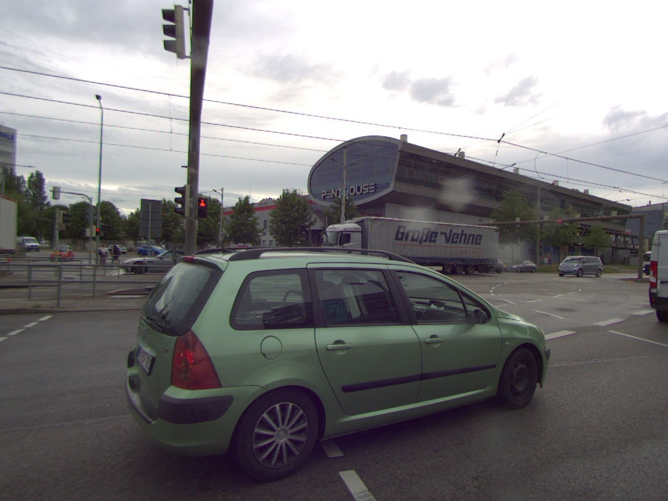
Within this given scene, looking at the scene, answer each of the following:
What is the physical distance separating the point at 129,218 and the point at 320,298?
3238 inches

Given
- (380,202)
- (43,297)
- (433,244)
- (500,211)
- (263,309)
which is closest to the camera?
(263,309)

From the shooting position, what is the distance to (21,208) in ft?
83.5

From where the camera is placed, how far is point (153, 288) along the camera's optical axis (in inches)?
103

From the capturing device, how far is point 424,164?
61.6 m

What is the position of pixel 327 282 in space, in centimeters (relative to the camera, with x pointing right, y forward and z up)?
(-5, 332, -24)

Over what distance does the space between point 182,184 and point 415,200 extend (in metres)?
57.4

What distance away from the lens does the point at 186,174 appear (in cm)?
1244

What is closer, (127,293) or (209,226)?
(127,293)

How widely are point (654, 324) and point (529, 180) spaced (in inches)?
3022

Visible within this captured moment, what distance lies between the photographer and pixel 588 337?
317 inches

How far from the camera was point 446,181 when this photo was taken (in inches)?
2581

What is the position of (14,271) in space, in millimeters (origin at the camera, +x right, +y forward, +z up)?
(-16043, 21715, -987)

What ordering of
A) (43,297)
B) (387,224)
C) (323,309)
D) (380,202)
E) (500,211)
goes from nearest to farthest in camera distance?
(323,309) < (43,297) < (387,224) < (500,211) < (380,202)

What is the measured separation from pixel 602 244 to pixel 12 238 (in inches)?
2938

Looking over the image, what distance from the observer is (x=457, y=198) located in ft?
223

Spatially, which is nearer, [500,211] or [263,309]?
[263,309]

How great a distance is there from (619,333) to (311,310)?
25.7 feet

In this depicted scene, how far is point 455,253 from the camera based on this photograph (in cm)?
3569

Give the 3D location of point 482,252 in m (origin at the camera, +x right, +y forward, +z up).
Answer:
(12.89, 37.28, -0.14)

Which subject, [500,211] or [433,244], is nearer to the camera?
[433,244]

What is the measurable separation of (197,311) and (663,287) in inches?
415

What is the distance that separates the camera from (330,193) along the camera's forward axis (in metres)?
68.3
